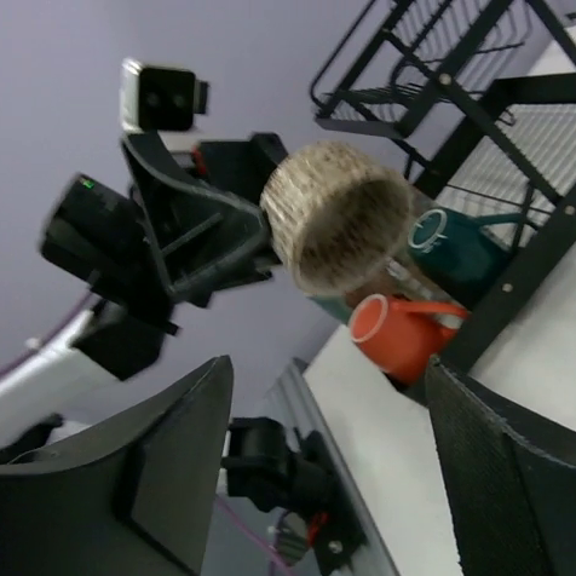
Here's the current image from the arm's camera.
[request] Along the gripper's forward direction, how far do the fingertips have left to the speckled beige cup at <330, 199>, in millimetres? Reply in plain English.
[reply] Moving straight along its axis, the tool tip reaches the level of the speckled beige cup at <330, 199> after 74 millimetres.
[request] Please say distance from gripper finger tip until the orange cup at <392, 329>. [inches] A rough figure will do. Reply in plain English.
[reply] The orange cup at <392, 329> lies roughly 13 inches from the fingertips.
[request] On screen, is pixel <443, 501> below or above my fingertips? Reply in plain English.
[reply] In the photo, pixel <443, 501> is below the fingertips.
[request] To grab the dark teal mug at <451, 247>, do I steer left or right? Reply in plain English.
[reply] Relative to the gripper, the dark teal mug at <451, 247> is on the right.
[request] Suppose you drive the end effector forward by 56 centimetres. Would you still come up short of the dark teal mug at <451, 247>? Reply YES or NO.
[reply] NO
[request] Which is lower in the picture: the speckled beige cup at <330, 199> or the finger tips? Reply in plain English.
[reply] In the picture, the finger tips appear lower than the speckled beige cup at <330, 199>.
